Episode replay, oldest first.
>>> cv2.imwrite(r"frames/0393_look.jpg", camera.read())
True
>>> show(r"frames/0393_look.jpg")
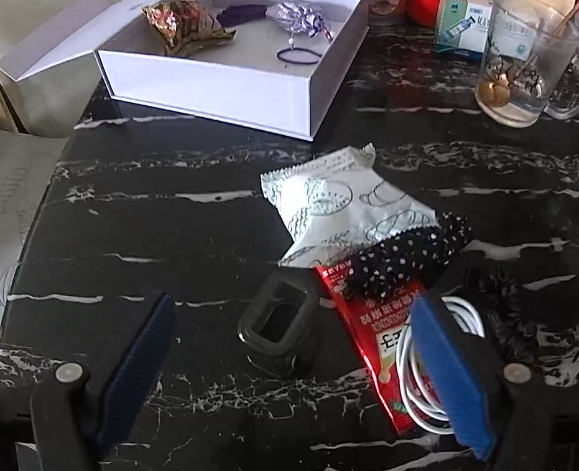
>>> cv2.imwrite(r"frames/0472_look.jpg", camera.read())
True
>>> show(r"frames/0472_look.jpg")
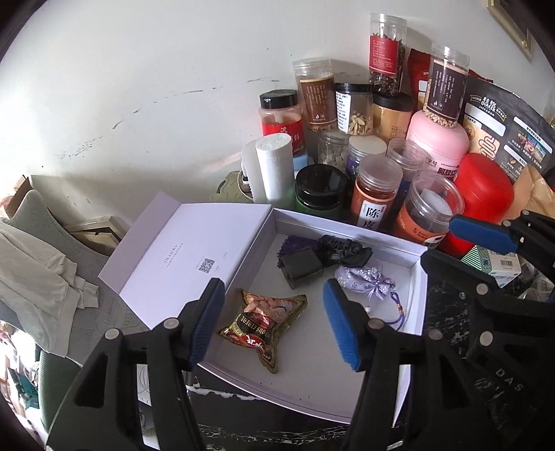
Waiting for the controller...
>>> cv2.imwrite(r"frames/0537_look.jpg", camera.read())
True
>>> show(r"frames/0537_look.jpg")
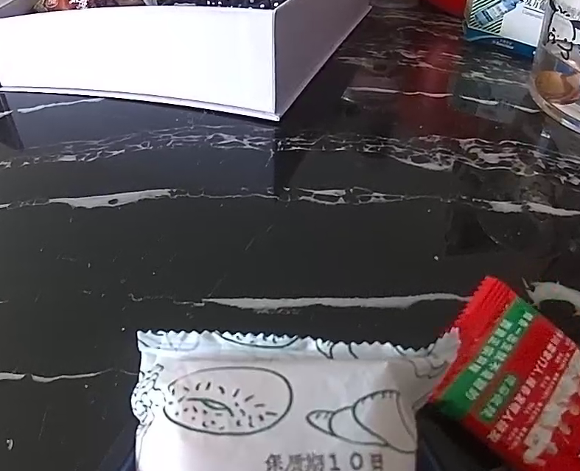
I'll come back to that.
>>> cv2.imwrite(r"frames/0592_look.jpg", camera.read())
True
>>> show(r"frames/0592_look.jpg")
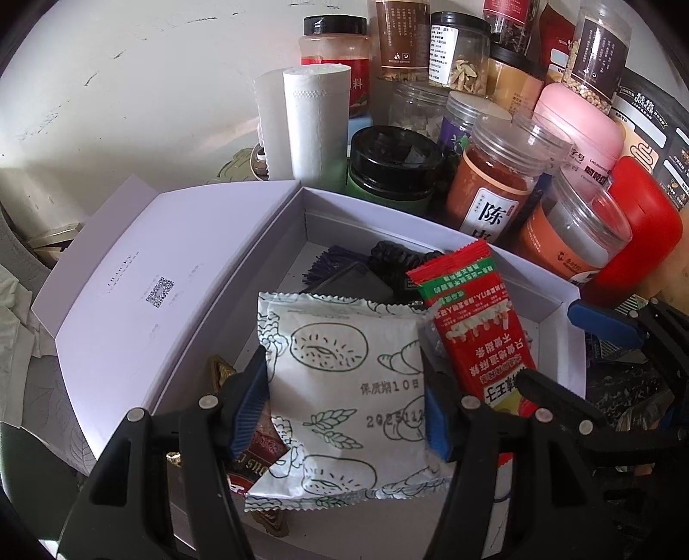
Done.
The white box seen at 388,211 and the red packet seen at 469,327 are 9 centimeters apart.
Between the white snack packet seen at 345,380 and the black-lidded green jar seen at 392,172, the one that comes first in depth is the white snack packet.
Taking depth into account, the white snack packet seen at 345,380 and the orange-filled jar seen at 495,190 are 16 centimeters apart.
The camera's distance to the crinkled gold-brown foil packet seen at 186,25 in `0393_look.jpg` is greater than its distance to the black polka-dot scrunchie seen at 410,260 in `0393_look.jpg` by 14 centimeters.
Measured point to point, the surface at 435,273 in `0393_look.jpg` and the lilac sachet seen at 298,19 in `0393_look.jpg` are 32 centimeters apart.
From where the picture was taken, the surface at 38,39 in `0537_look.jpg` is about 24 centimeters away.
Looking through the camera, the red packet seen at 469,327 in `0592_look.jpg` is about 14 centimeters away.
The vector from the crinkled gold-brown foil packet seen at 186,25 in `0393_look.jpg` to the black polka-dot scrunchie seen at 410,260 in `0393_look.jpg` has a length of 33 centimeters.
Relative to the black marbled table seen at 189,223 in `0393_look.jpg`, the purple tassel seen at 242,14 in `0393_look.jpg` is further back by 17 centimeters.
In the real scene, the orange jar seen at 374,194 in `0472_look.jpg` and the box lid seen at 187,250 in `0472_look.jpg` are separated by 28 centimeters, point to point.
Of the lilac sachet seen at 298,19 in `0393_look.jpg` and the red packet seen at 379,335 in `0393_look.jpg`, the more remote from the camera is the lilac sachet.
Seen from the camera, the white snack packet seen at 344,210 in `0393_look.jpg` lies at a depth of 21 centimeters.
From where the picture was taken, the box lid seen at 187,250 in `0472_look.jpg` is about 31 centimeters away.
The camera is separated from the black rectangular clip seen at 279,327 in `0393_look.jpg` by 20 centimeters.
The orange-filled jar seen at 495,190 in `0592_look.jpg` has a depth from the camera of 15 centimeters.
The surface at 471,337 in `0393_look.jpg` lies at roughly 9 centimeters from the camera.
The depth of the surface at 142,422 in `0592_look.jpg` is 6 centimeters.
